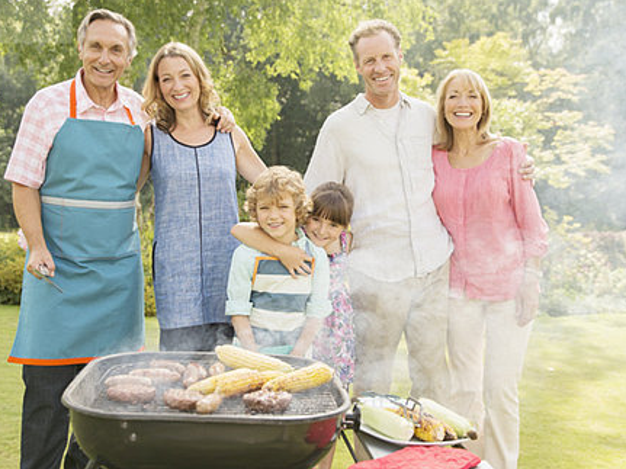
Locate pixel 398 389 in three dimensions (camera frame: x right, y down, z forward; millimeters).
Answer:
(728, 1324, 5645)

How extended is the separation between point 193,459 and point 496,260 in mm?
1761

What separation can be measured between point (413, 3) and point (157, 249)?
8402mm

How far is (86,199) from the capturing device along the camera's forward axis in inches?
107

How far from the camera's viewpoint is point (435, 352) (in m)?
3.19

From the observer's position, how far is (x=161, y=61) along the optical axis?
272cm

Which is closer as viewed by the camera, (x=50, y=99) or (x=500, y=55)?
(x=50, y=99)

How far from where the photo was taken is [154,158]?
2.80m

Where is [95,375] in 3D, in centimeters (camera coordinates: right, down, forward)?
(-72, 47, 216)

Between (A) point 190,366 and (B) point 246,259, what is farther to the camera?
(B) point 246,259

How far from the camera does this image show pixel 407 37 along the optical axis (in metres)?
10.4

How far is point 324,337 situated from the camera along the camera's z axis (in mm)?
3039

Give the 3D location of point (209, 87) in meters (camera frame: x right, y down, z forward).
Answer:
(-0.45, -0.64, 2.83)

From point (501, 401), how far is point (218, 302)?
138cm

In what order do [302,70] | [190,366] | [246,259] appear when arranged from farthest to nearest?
1. [302,70]
2. [246,259]
3. [190,366]

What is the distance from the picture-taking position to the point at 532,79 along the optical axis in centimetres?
1212

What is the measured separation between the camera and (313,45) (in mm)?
9513

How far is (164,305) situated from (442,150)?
1477 mm

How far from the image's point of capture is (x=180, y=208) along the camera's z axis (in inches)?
109

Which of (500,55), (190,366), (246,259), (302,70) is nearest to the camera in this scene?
(190,366)

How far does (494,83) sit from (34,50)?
816cm

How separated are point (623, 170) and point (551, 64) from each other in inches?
316
